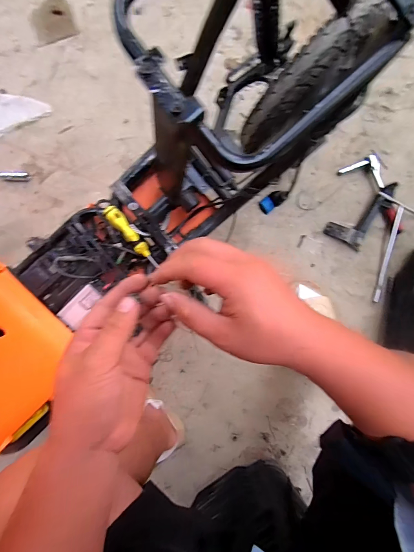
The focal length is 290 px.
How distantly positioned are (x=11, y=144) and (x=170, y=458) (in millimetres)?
1066

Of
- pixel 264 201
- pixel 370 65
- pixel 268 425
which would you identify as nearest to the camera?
pixel 370 65

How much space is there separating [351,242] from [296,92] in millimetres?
447

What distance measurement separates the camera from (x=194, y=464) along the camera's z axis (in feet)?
2.48

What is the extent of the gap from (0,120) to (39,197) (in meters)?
0.29

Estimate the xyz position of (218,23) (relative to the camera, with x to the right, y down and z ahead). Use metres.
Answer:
(0.019, -0.372, 0.461)

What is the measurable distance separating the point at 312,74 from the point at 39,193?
813 mm

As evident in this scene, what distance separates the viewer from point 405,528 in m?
0.23

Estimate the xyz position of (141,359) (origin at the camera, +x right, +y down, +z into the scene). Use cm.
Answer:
(-6.2, 8.0, 27.6)

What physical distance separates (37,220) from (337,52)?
86.4cm

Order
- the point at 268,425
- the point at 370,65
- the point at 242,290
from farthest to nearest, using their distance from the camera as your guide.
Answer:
the point at 268,425 → the point at 370,65 → the point at 242,290

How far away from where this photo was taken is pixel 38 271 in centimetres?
63.5

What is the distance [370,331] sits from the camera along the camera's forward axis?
825mm

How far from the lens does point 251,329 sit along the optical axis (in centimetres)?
21.2

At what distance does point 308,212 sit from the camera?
89.4 centimetres

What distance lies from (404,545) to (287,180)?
86.6 centimetres

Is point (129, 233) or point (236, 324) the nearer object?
point (236, 324)

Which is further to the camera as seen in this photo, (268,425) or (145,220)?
(268,425)

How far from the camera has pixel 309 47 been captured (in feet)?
1.78

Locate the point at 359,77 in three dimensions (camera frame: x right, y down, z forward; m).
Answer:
(0.166, -0.213, 0.326)

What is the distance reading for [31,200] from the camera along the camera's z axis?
3.076ft

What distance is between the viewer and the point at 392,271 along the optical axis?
2.755 ft
